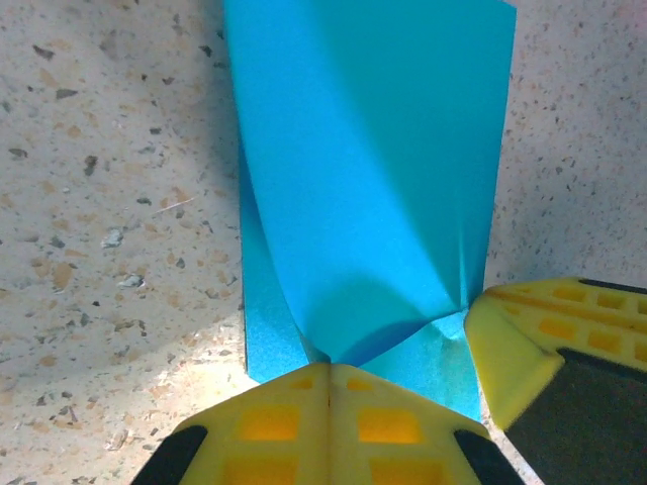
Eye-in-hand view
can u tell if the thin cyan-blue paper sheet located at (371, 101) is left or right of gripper right
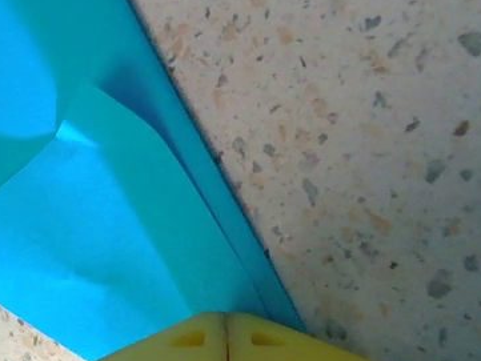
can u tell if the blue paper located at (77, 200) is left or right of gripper left
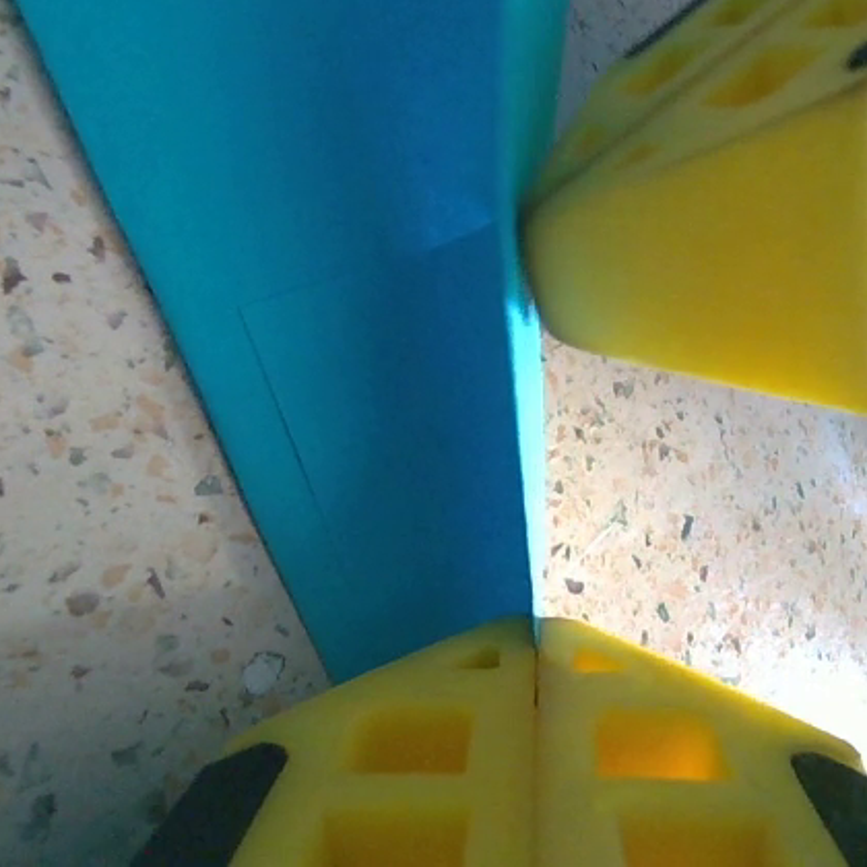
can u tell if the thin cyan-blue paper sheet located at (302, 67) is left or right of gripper left
